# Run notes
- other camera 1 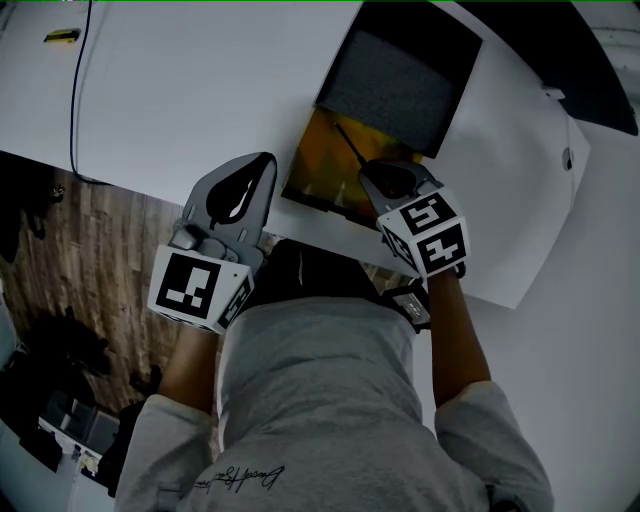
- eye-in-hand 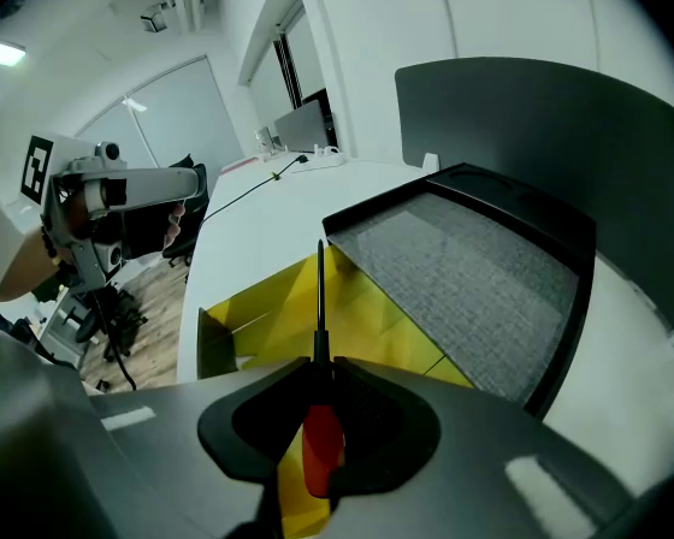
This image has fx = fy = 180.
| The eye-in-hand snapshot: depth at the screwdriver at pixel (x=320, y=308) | 12.6 centimeters |
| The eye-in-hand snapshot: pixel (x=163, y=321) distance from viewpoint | 126.4 centimeters |
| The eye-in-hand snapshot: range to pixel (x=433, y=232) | 15.7 centimeters |
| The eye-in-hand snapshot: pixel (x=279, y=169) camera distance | 77.4 centimeters |
